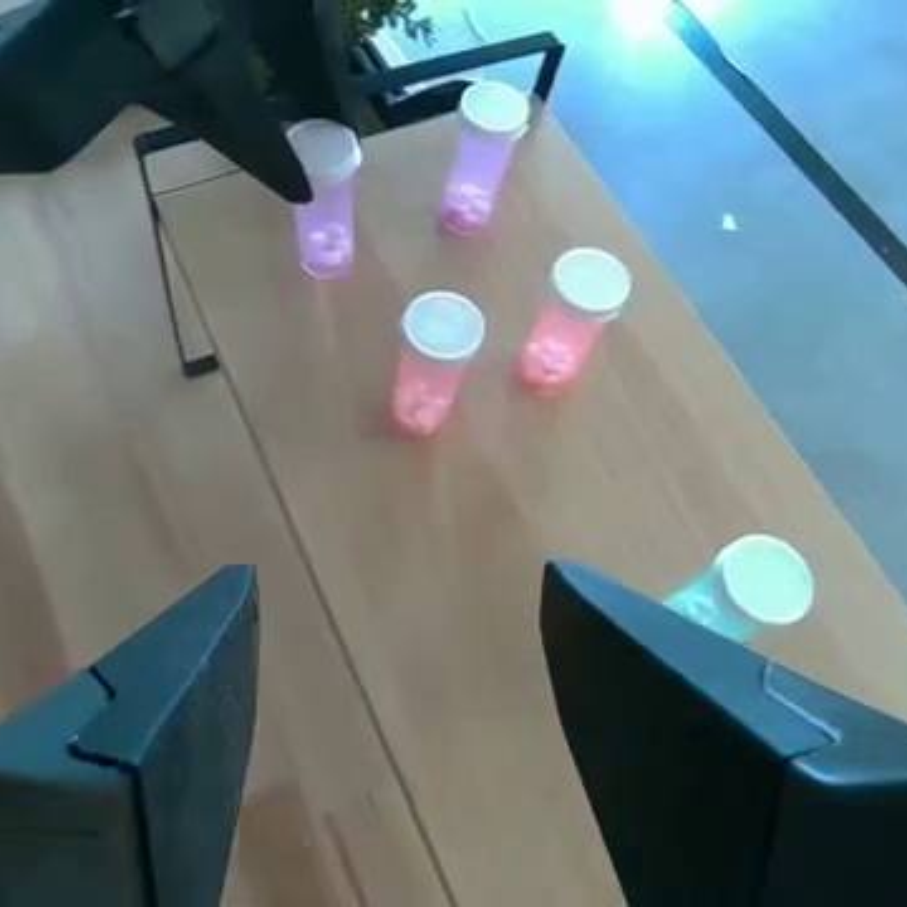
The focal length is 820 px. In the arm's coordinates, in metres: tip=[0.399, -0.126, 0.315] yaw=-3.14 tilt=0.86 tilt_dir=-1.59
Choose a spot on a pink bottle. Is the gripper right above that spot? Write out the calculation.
Pink bottle: pixel (590, 278)
Spot straight below the gripper: (336, 813)
Error right in the image: about 0.079 m
Error up in the image: about 0.151 m
Image right, in the arm's axes = (cos(yaw), sin(yaw)) = (cos(-3.14), sin(-3.14)) = (-1.000, -0.002)
Image up, in the arm's axes = (-sin(yaw), cos(yaw)) = (0.002, -1.000)
Move = error right * image right + error up * image up = 0.079 * (-1.000, -0.002) + 0.151 * (0.002, -1.000) = (-0.079, -0.151) m
Target = tip + move = (0.399, -0.126) + (-0.079, -0.151) = (0.320, -0.277) m
Distance to move = sqrt((-0.079)^2 + (-0.151)^2) = 0.170 m
Lined up (within 0.02 m)? 0.170 >= 0.02, so no
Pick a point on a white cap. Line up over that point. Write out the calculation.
White cap: pixel (447, 326)
Spot straight below the gripper: (336, 813)
Error right in the image: about 0.029 m
Error up in the image: about 0.129 m
Image right, in the arm's axes = (cos(yaw), sin(yaw)) = (cos(-3.14), sin(-3.14)) = (-1.000, -0.002)
Image up, in the arm's axes = (-sin(yaw), cos(yaw)) = (0.002, -1.000)
Move = error right * image right + error up * image up = 0.029 * (-1.000, -0.002) + 0.129 * (0.002, -1.000) = (-0.029, -0.129) m
Target = tip + move = (0.399, -0.126) + (-0.029, -0.129) = (0.370, -0.255) m
Distance to move = sqrt((-0.029)^2 + (-0.129)^2) = 0.132 m
Lined up before the move (within 0.02 m)? 0.132 >= 0.02, so no
